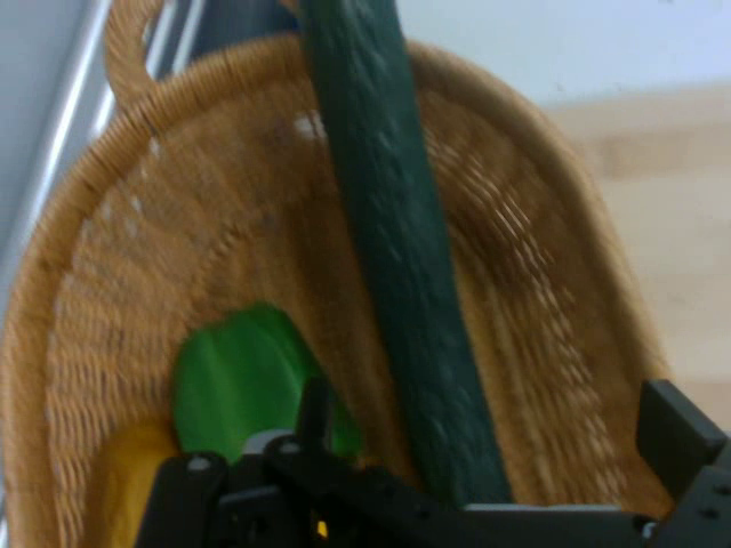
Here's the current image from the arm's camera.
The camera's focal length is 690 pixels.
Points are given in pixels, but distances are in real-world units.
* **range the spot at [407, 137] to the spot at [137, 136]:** 0.13 metres
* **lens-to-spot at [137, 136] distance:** 0.32 metres
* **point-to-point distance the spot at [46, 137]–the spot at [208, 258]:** 0.22 metres
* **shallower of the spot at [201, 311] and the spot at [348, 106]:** the spot at [348, 106]
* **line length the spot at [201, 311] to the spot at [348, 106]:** 0.15 metres
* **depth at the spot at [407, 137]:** 0.26 metres
